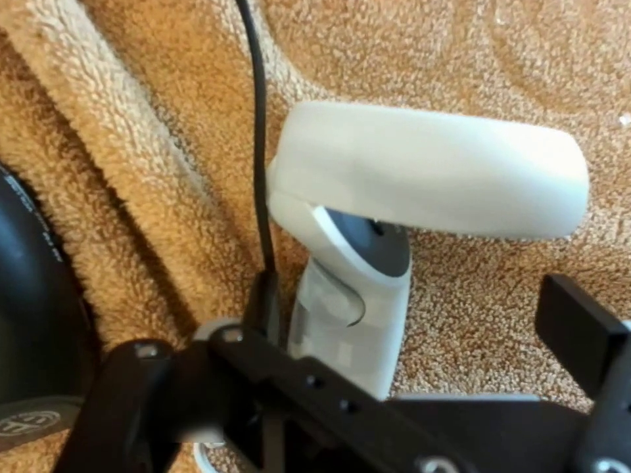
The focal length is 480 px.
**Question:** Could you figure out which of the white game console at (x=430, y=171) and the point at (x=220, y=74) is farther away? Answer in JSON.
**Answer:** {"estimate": "point at (x=220, y=74)"}

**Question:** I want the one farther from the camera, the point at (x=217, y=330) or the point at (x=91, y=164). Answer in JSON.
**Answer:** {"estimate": "point at (x=91, y=164)"}

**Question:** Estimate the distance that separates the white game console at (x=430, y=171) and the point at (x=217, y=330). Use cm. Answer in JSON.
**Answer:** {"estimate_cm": 6.4}

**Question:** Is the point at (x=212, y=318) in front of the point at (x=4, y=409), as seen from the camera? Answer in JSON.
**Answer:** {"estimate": false}

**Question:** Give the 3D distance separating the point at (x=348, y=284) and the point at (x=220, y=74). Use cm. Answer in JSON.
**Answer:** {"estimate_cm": 9.3}

